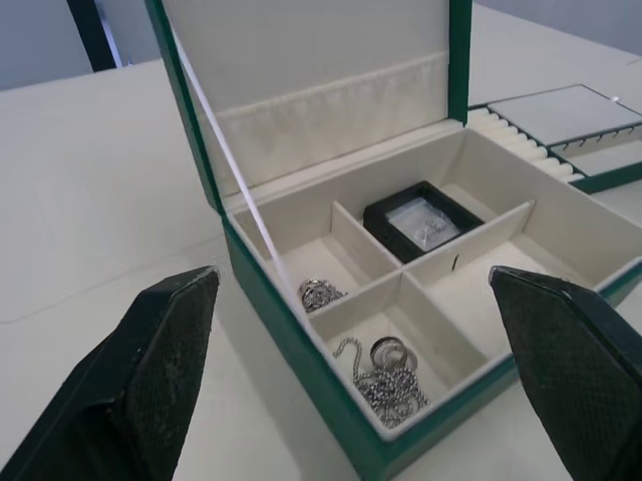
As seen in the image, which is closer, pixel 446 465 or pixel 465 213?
pixel 446 465

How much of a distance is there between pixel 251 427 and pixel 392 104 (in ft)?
0.815

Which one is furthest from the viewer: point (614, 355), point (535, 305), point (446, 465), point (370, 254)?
point (370, 254)

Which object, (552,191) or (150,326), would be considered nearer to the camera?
(150,326)

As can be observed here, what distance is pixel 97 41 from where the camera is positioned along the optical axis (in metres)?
0.921

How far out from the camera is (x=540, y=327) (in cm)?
8.0

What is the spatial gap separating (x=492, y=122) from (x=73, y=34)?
0.976 metres

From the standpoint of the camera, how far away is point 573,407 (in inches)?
2.77

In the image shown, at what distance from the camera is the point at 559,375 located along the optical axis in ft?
0.242

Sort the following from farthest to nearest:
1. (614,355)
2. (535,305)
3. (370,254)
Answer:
1. (370,254)
2. (535,305)
3. (614,355)

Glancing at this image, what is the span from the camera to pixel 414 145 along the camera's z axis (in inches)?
12.16

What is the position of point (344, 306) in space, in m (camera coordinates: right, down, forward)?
(0.015, 0.038, 0.234)

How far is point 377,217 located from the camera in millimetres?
309

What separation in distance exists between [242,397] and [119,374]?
0.189 meters

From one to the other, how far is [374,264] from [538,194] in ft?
0.450

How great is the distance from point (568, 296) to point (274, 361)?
0.655 feet

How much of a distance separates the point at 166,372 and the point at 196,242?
26.2 cm

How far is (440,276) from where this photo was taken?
279 millimetres

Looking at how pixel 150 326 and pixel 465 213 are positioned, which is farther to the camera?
pixel 465 213

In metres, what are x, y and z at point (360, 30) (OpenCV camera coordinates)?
(0.029, -0.147, 0.275)

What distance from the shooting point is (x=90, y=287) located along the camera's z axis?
289 millimetres

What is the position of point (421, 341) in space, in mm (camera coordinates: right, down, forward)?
(64, 62, 247)

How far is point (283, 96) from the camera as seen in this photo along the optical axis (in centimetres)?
26.4
